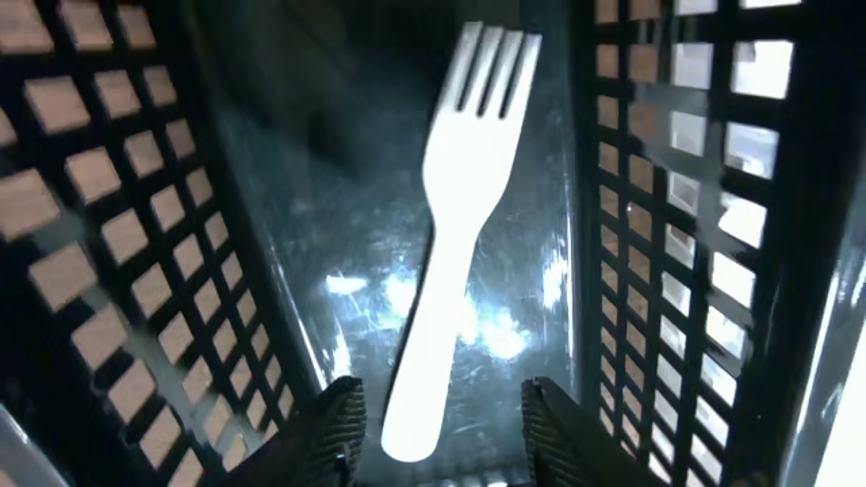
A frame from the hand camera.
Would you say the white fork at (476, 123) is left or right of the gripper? From what I can see, right.
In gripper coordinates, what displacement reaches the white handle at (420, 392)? Shift 5 mm left, 51 mm down and 53 mm forward.
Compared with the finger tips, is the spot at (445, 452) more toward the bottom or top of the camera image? The spot at (445, 452) is nearer the bottom of the camera image than the finger tips.
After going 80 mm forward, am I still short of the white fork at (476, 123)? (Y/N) N
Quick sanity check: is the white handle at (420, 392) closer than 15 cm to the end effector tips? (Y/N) Y
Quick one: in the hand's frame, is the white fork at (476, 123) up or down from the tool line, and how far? The up/down move of the end effector in its own frame that lines it up with the white fork at (476, 123) is 48 mm up.
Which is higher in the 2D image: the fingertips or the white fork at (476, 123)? In the 2D image, the white fork at (476, 123) appears higher than the fingertips.
